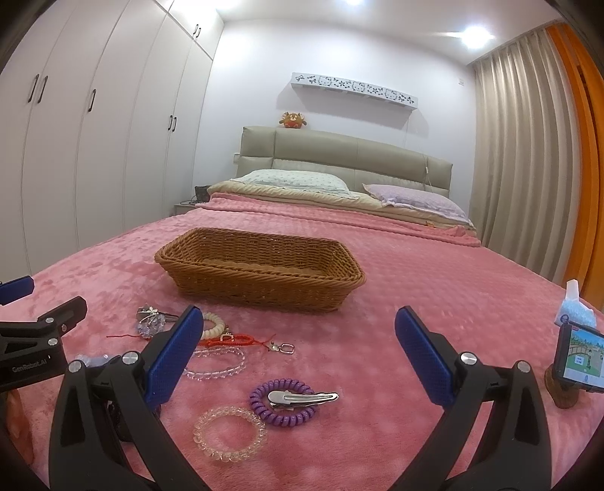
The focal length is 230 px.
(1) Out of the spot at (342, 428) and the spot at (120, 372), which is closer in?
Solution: the spot at (120, 372)
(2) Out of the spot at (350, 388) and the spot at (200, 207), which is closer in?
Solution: the spot at (350, 388)
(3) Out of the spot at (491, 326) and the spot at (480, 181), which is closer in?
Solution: the spot at (491, 326)
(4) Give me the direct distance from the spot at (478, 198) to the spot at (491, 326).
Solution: approximately 2.249 meters
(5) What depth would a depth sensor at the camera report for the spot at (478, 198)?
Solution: approximately 1.843 meters
